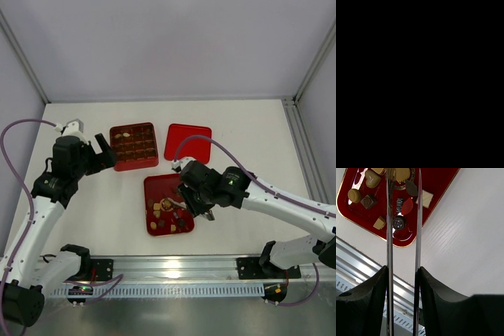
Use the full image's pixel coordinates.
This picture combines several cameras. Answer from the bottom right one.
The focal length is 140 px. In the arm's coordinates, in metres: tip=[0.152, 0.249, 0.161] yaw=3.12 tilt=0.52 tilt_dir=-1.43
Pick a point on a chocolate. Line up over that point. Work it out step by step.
Chocolate: pixel (355, 195)
Spot straight below the gripper: (410, 236)
Offset right in the picture ≈ -0.104 m
Offset up in the picture ≈ 0.078 m
Picture right, in the arm's axes = (cos(yaw), sin(yaw)) = (cos(3.12), sin(3.12)) = (-1.000, 0.022)
Picture up, in the arm's axes = (-sin(yaw), cos(yaw)) = (-0.022, -1.000)
Move = offset right × picture right + offset up × picture up = -0.104 × (-1.000, 0.022) + 0.078 × (-0.022, -1.000) = (0.102, -0.080) m
Target = tip + move = (0.152, 0.249) + (0.102, -0.080) = (0.254, 0.169) m
Distance to move = √(0.102² + (-0.080)²) = 0.130 m
Already lined up (within 0.02 m)? 0.130 ≥ 0.02, so no
